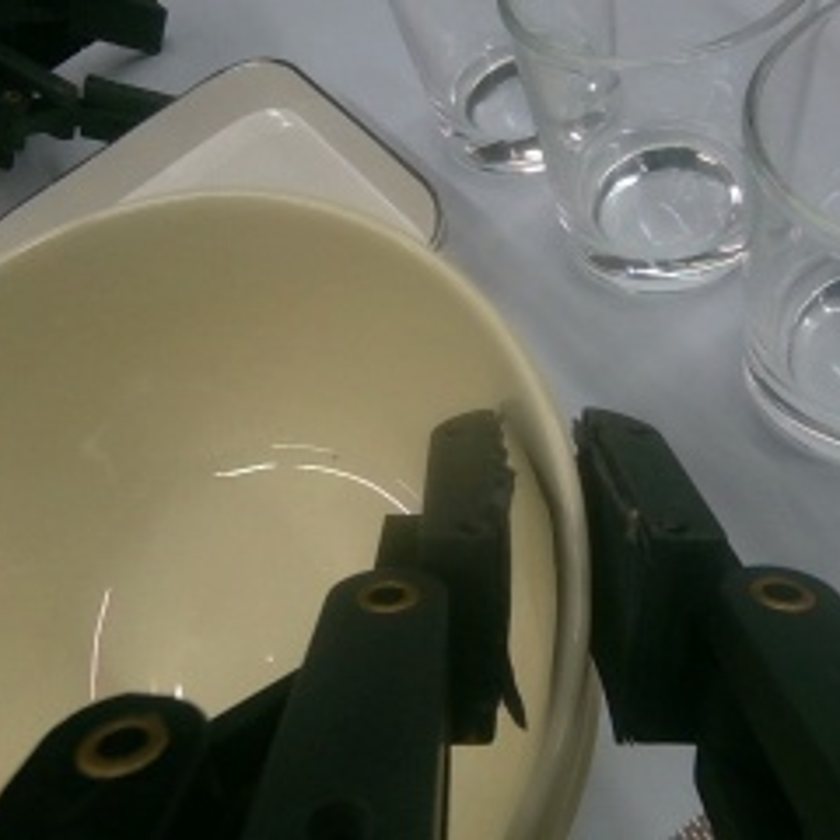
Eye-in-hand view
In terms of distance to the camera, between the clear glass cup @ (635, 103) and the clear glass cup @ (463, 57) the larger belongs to the clear glass cup @ (463, 57).
